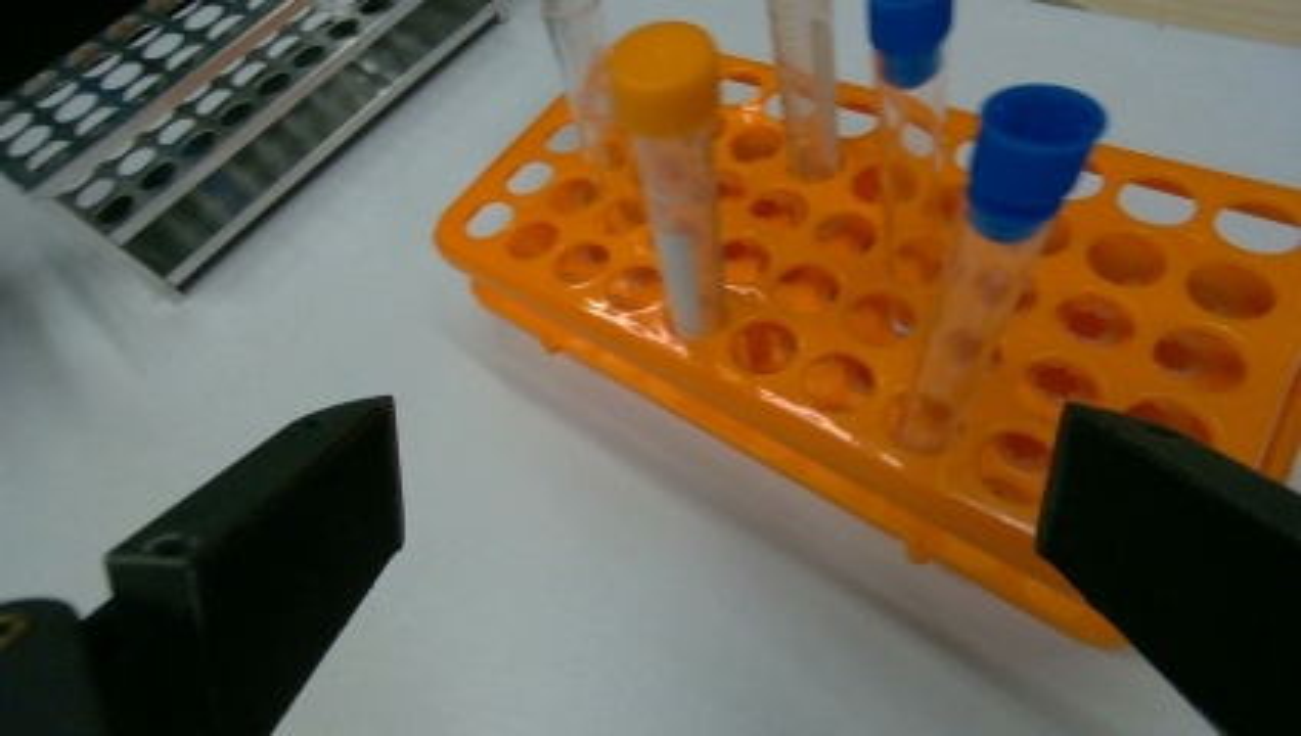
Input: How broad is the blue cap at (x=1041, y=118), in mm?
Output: 15 mm.
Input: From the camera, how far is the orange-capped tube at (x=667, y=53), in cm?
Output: 11.9 cm.
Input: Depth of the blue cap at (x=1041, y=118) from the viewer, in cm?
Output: 9.6 cm.
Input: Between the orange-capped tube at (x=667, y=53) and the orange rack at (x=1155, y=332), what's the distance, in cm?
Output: 13.4 cm.
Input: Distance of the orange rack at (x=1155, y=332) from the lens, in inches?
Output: 6.3 in.
